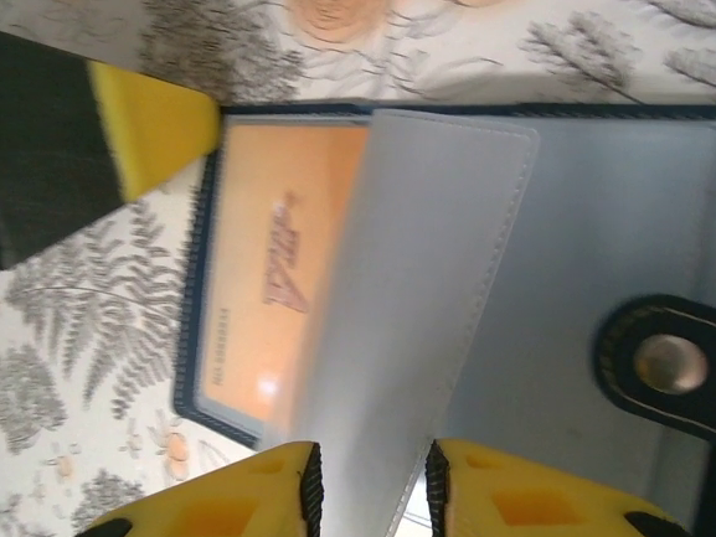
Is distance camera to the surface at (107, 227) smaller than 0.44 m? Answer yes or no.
yes
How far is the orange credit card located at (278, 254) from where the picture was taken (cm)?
I'd estimate 14.9 cm.
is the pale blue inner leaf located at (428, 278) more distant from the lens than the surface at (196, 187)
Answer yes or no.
no
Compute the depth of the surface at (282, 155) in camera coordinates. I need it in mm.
Approximately 148 mm.
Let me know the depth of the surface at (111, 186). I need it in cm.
Depth: 12.7 cm.
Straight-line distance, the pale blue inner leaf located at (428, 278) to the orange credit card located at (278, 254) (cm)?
The distance is about 5.2 cm.
